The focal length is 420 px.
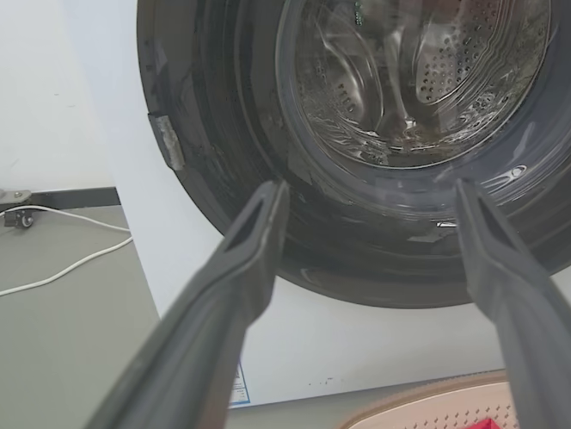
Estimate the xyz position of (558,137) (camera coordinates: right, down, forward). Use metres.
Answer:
(0.277, -0.076, 0.380)

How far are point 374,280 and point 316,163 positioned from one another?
5.54 inches

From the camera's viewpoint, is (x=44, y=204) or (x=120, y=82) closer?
(x=120, y=82)

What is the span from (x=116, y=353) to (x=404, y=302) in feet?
1.763

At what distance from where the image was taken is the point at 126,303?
895mm

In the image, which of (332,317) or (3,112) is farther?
(3,112)

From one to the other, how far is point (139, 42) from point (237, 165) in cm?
12.2

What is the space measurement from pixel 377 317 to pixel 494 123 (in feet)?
0.902

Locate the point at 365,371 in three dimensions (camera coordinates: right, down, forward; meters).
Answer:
(0.110, 0.216, 0.595)

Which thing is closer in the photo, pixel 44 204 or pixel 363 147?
pixel 363 147

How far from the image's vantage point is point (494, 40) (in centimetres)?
37.6

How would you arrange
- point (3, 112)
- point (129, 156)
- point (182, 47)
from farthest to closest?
point (3, 112)
point (129, 156)
point (182, 47)

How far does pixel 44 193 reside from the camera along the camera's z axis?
118.7 cm

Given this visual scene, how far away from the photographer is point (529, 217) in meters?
0.406

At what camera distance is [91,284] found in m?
0.959

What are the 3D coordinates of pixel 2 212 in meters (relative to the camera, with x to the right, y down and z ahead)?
(-0.686, -0.011, 1.190)

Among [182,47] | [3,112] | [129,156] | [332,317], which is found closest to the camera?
[182,47]

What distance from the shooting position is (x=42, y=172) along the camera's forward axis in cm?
115.3

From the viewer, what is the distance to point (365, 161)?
445mm

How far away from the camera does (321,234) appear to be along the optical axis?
0.426 metres

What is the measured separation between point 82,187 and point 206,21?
0.965 m

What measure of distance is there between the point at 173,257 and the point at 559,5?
0.455 metres

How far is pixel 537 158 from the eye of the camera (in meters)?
0.398
